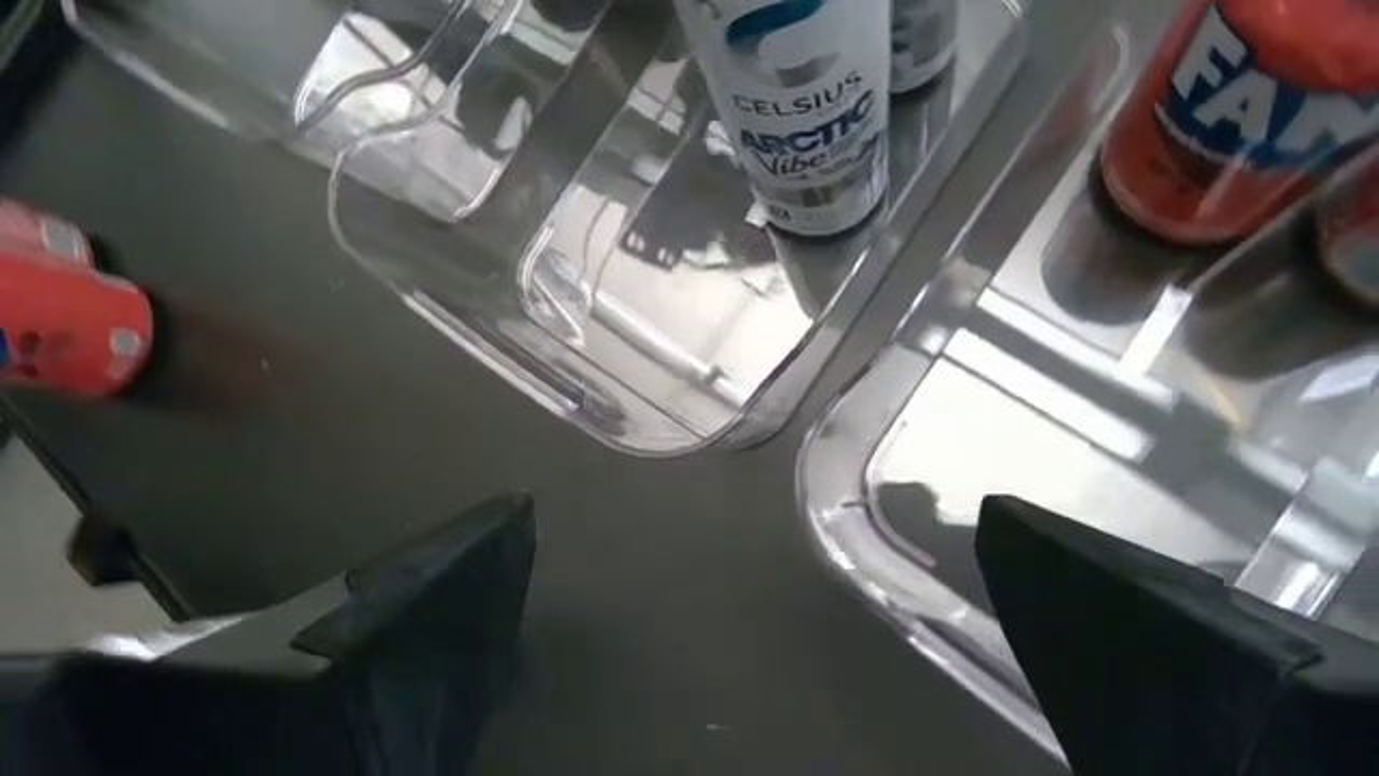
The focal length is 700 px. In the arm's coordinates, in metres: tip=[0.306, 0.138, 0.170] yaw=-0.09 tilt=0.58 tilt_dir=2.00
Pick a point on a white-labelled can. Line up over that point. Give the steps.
White-labelled can: pixel (791, 54)
Spot straight below the gripper: (857, 497)
Gap right in the image ≈ -0.003 m
Gap up in the image ≈ 0.114 m
Image right, in the arm's axes = (cos(yaw), sin(yaw)) = (cos(-0.09), sin(-0.09)) = (0.996, -0.090)
Image up, in the arm's axes = (-sin(yaw), cos(yaw)) = (0.090, 0.996)
Move = gap right × image right + gap up × image up = -0.003 × (0.996, -0.090) + 0.114 × (0.090, 0.996) = (0.007, 0.114) m
Target = tip + move = (0.306, 0.138) + (0.007, 0.114) = (0.313, 0.252) m
Length of the move = √(0.007² + 0.114²) = 0.114 m
Lined up before moving (within 0.02 m)? 0.114 ≥ 0.02, so no
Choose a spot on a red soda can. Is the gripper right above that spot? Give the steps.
Red soda can: pixel (74, 311)
Spot straight below the gripper: (857, 497)
Gap right in the image ≈ -0.371 m
Gap up in the image ≈ 0.089 m
Image right, in the arm's axes = (cos(yaw), sin(yaw)) = (cos(-0.09), sin(-0.09)) = (0.996, -0.090)
Image up, in the arm's axes = (-sin(yaw), cos(yaw)) = (0.090, 0.996)
Move = gap right × image right + gap up × image up = -0.371 × (0.996, -0.090) + 0.089 × (0.090, 0.996) = (-0.362, 0.122) m
Target = tip + move = (0.306, 0.138) + (-0.362, 0.122) = (-0.056, 0.260) m
Length of the move = √((-0.362)² + 0.122²) = 0.382 m
Lined up (within 0.02 m)? 0.382 ≥ 0.02, so no
